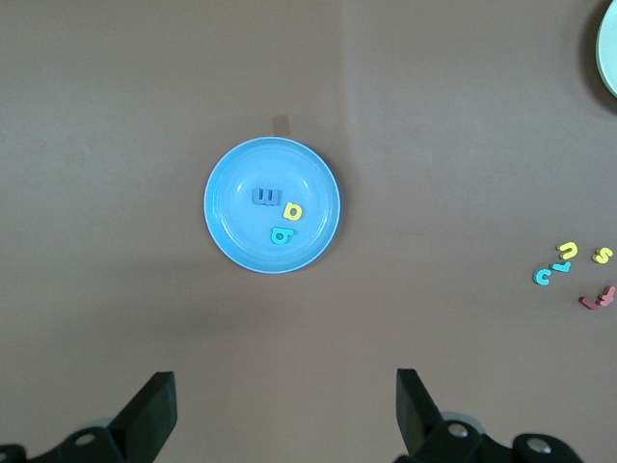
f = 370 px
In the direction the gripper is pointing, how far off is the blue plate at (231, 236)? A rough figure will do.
about 40 centimeters

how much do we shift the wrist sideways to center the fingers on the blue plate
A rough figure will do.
11 centimeters to the left

